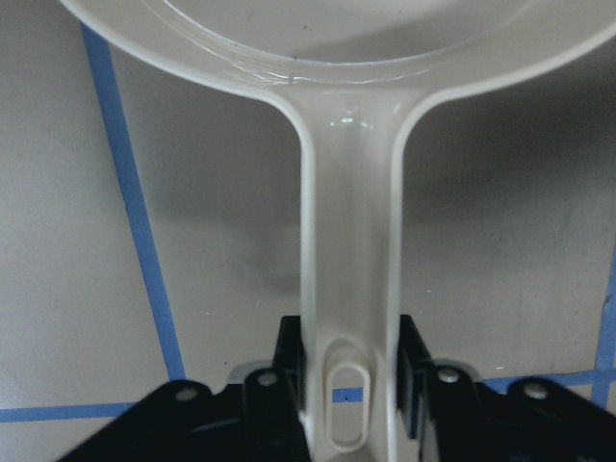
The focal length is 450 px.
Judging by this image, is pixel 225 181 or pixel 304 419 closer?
pixel 304 419

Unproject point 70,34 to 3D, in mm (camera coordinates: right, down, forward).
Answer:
(-103, -82, 188)

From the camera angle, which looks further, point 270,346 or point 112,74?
point 270,346

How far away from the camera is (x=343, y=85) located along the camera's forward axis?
6.74 inches

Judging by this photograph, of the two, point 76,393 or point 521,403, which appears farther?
point 76,393

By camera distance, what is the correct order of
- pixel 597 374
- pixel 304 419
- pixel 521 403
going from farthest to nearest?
pixel 597 374
pixel 304 419
pixel 521 403

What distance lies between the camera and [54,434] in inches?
10.55

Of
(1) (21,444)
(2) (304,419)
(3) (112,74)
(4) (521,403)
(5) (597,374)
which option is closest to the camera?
(4) (521,403)

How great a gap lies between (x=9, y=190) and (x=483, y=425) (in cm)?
22.6

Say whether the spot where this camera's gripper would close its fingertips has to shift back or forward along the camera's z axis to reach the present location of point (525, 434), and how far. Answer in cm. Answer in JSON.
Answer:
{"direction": "back", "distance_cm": 5.9}

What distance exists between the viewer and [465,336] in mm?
242

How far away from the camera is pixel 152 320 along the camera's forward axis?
0.239 meters

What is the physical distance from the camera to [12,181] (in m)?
0.211

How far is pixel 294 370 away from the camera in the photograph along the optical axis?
0.121m

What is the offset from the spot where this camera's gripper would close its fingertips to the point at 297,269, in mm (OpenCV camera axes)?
(-21, -19, 68)

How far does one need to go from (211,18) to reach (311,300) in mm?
121

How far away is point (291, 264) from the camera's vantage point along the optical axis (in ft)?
0.743

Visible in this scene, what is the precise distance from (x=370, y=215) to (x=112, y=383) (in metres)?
0.189

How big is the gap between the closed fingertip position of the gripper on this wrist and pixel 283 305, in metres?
0.081

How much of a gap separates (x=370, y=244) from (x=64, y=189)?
5.92 inches

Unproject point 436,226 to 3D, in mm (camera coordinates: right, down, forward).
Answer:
(59, -2, 219)

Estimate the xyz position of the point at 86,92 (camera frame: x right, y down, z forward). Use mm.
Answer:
(-101, -60, 197)

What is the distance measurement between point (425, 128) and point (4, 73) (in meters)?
0.186

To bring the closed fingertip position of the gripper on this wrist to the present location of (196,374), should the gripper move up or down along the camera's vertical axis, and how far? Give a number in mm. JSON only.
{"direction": "down", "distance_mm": 42}

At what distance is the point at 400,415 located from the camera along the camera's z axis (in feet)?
0.517

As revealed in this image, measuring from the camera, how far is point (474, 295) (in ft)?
0.763

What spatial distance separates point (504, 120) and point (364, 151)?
83 millimetres
